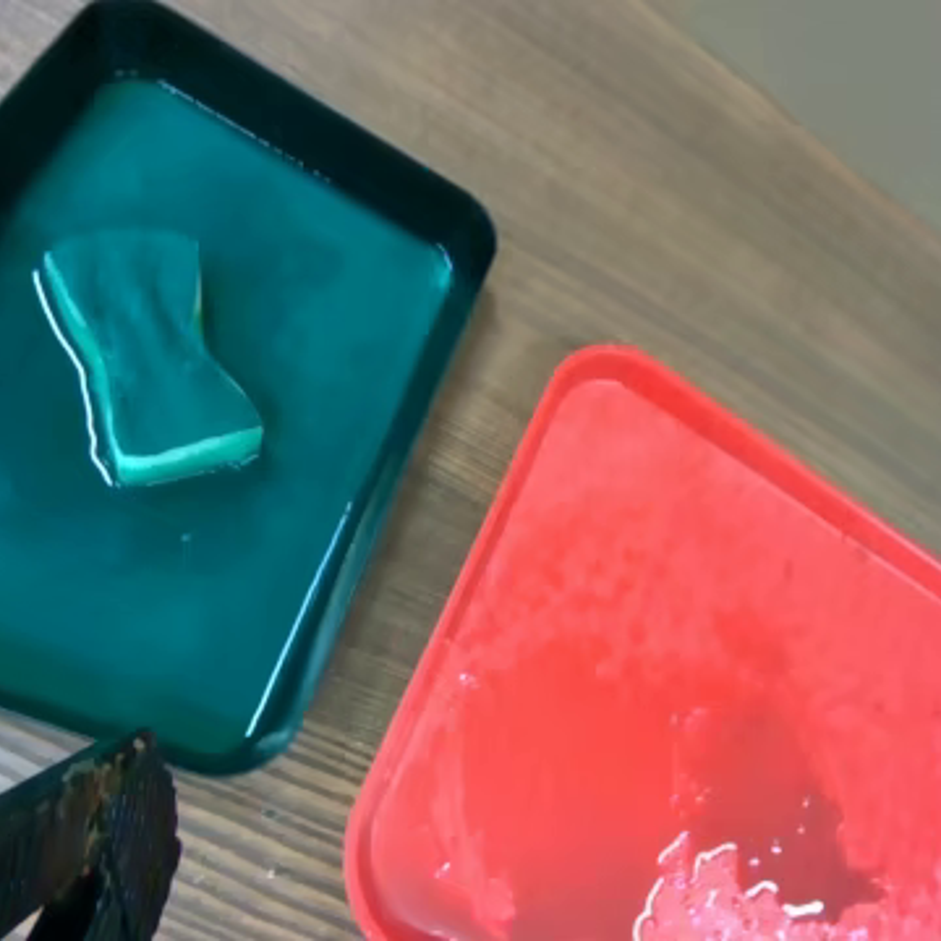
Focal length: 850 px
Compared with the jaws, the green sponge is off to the left.
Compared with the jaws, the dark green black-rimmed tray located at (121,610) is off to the left.
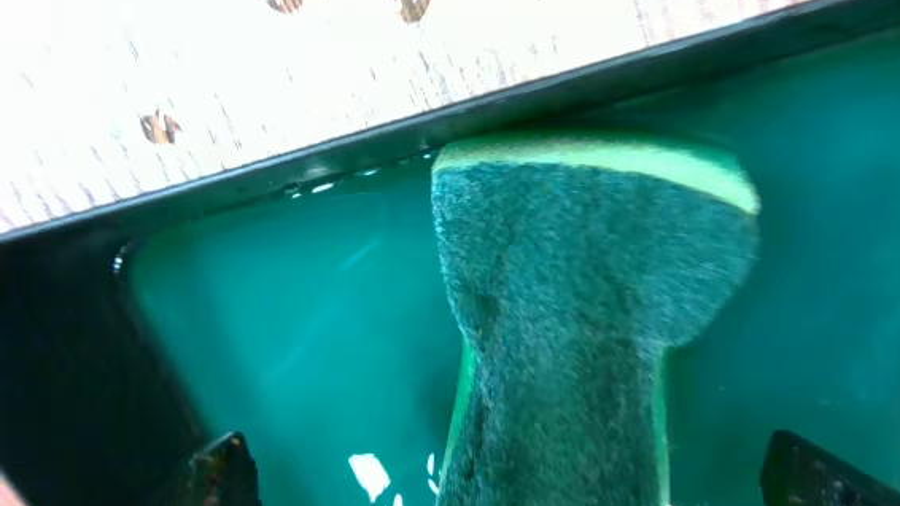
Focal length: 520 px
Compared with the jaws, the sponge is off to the right.
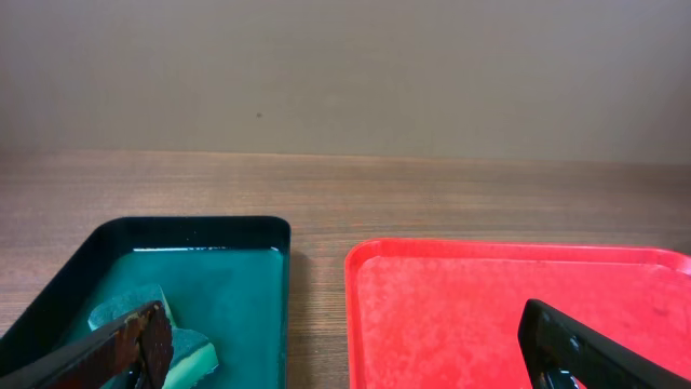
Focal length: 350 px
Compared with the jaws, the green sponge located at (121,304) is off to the left.
